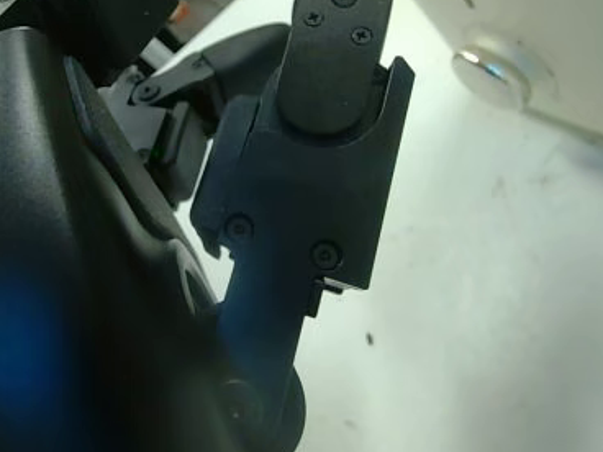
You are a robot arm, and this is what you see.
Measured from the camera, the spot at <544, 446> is 15 cm away.
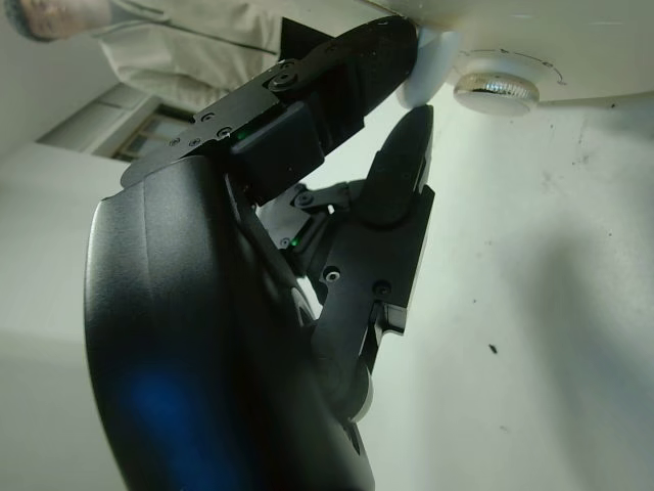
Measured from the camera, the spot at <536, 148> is 10 cm away.
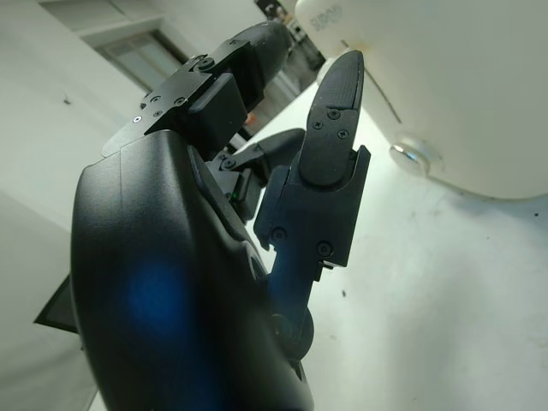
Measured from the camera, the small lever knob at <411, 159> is 16 cm away.
